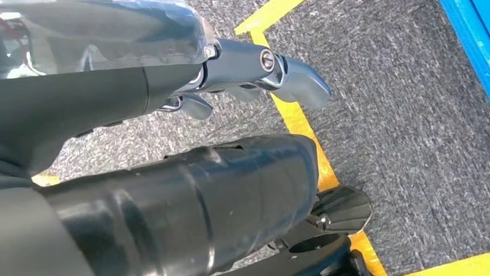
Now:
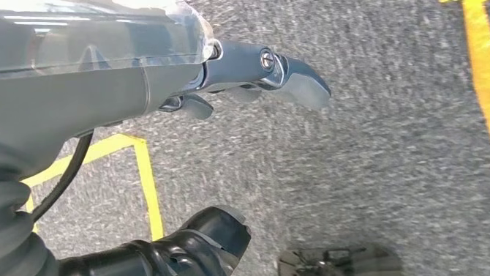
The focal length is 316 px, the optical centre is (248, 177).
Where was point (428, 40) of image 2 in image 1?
out of view
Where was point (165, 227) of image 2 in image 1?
hidden
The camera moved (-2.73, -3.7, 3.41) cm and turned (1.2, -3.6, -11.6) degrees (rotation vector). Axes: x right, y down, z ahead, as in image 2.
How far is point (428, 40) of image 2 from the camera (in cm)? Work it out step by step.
In image 1: out of view, so can't triangulate
Depth by eye: about 54.4 cm
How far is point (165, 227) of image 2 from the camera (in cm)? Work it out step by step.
In image 1: hidden, so can't triangulate
Depth by eye: about 80.7 cm
